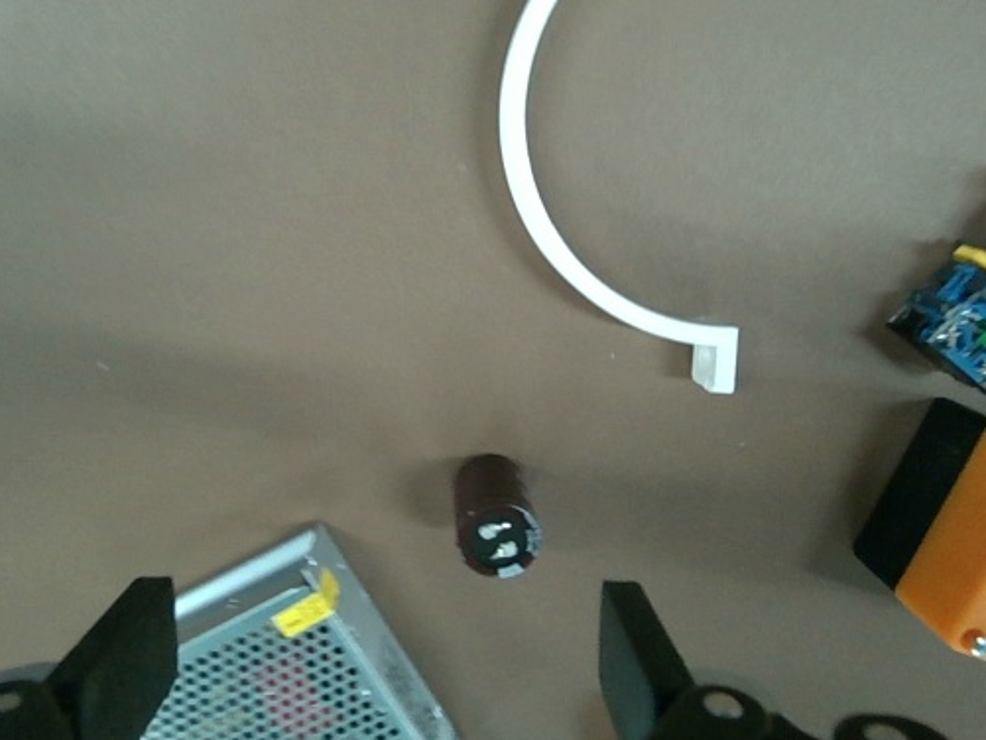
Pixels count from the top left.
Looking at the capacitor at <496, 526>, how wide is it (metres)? Approx. 0.026 metres.
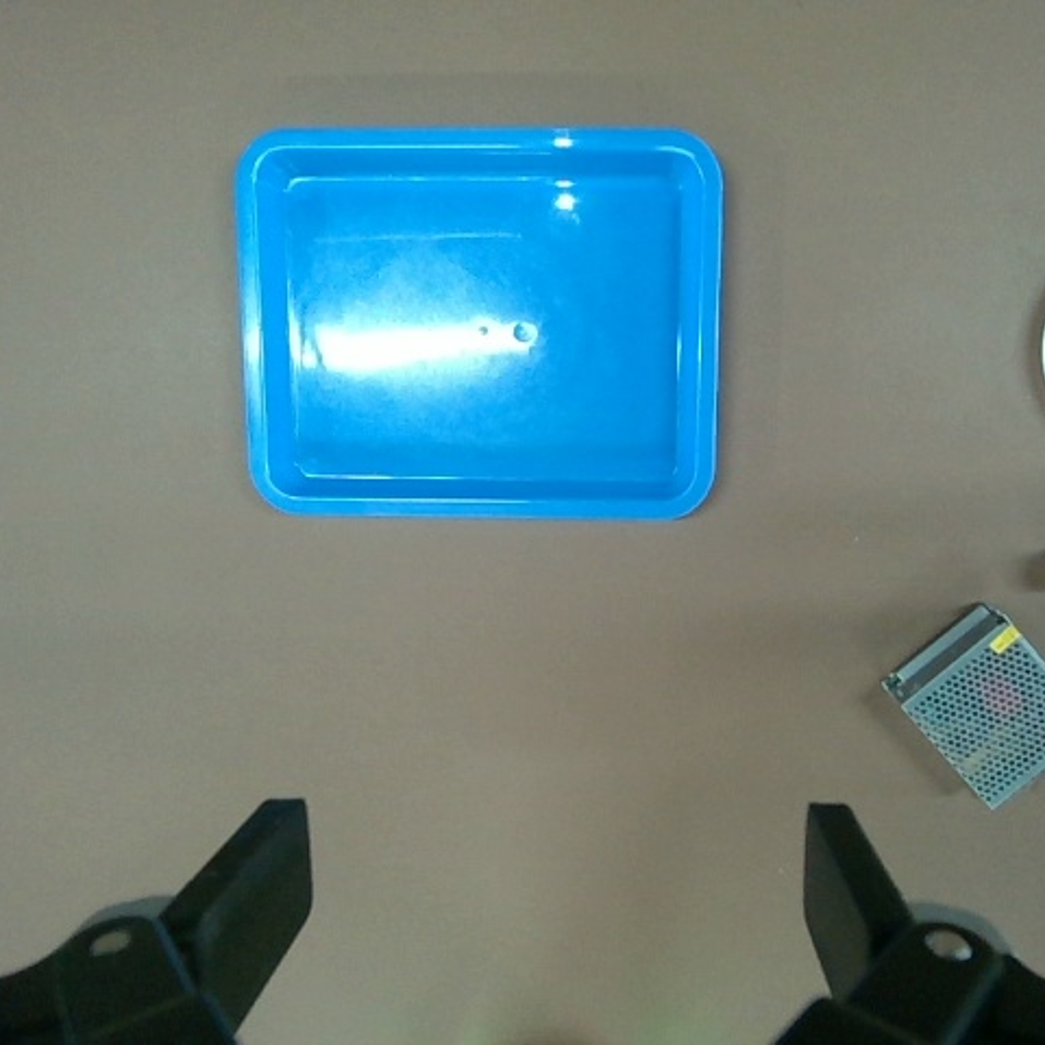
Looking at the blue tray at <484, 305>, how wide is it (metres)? Approx. 0.330 metres.
